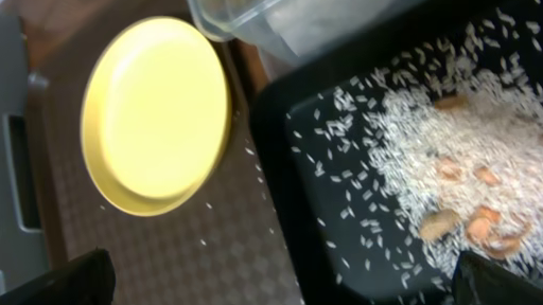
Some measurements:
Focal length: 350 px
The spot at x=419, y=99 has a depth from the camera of 0.226 m.
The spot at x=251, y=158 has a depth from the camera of 0.286 m.
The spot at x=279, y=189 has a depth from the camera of 0.251 m.
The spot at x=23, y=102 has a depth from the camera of 0.441 m.
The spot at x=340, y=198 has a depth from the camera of 0.248 m.
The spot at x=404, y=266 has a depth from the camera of 0.225 m.
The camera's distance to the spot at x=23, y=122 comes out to 0.432 m.
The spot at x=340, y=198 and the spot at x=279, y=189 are 0.045 m apart.
